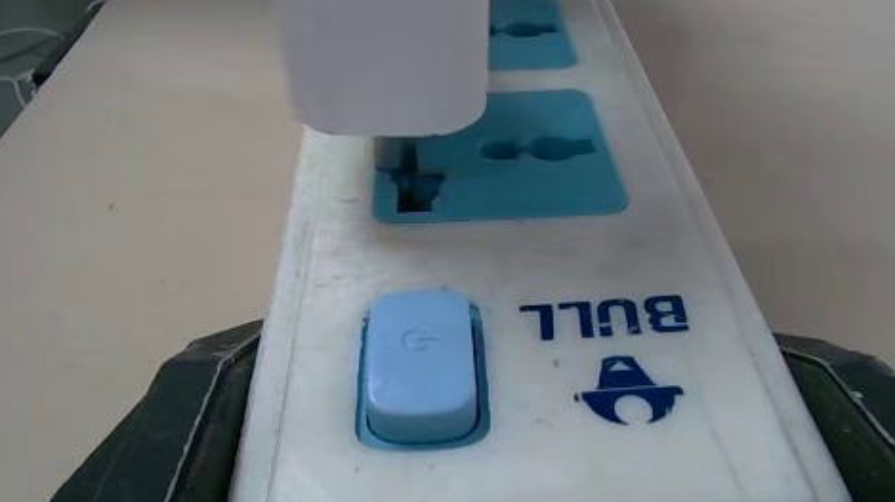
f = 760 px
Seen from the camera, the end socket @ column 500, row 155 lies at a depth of 10.7 cm.
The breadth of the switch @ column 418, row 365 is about 1.1 cm.
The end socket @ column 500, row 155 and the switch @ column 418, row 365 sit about 4.6 cm from each other.
